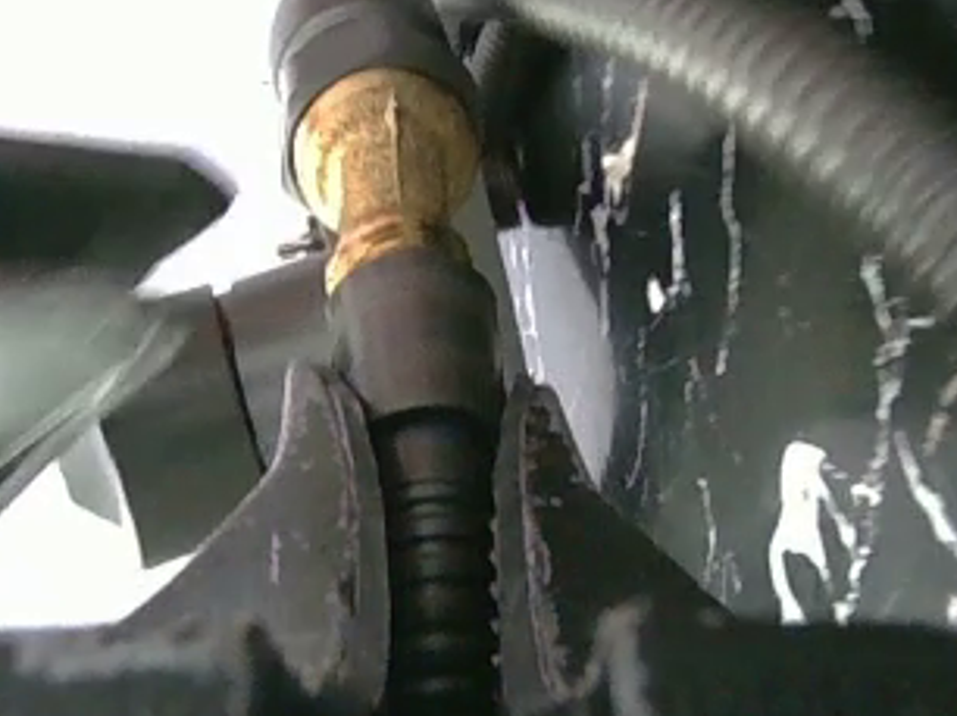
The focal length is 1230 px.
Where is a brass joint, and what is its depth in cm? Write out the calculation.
Pixel: (386, 154)
Opposite edges: (297, 192), (477, 149)
Apparent size = √((477 − 297)² + (192 − 149)²) = 185 px
True size ≈ 2.6 cm
Distance = focal length × true size / apparent size = 1230 × 2.6 / 185 = 17.3 cm
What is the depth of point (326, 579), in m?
0.085
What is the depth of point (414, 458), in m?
0.127
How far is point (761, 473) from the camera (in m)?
0.170
